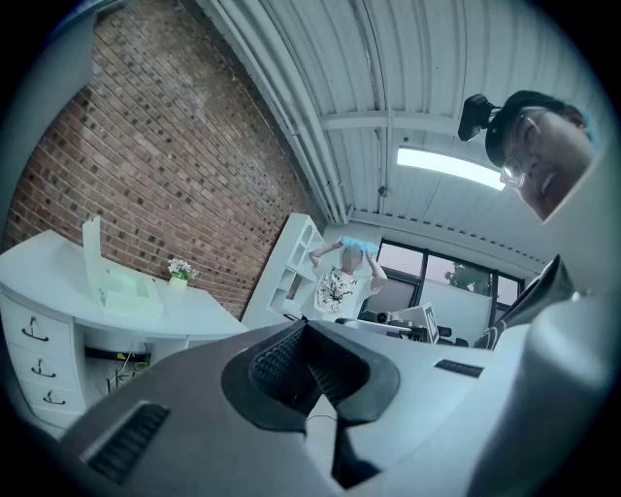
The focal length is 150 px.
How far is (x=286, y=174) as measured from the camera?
1.663 m

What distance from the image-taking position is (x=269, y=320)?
54.22 inches

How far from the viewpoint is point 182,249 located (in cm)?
87.8

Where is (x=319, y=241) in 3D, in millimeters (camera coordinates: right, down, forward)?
(162, -110, 2152)

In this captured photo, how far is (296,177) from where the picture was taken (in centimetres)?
182.9

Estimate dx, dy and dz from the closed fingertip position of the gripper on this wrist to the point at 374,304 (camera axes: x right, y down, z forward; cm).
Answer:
(118.5, 96.7, 234.6)

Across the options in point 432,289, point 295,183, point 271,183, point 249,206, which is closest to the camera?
point 249,206

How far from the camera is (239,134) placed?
996mm

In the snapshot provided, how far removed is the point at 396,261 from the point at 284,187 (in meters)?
2.449

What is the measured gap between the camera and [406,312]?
7.26 inches

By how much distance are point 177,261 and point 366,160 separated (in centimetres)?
235.1

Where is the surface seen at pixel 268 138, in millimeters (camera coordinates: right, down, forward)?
(-415, -1135, 1269)

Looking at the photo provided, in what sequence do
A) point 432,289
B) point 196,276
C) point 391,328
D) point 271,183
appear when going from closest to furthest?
point 391,328
point 196,276
point 271,183
point 432,289

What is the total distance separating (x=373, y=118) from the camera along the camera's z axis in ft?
3.465

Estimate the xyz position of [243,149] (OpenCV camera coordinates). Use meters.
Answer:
(-0.578, -0.879, 1.081)

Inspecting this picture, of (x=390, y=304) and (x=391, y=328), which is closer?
(x=391, y=328)

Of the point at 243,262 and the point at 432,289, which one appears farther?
the point at 432,289

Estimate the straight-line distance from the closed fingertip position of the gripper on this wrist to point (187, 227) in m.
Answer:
1.190

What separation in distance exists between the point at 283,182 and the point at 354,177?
1.190 m

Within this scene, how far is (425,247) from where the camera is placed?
8.116 feet

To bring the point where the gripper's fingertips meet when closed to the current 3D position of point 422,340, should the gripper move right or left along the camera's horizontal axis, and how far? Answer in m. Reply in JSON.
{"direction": "right", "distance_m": 0.134}

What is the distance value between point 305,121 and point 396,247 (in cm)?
269.5

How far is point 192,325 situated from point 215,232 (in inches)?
30.61

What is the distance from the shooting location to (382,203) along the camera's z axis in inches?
94.72

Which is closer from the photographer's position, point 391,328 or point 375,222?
point 391,328

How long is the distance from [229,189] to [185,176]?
37.5 centimetres

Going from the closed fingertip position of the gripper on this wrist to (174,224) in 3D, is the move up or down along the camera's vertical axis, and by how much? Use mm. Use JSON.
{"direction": "up", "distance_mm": 217}
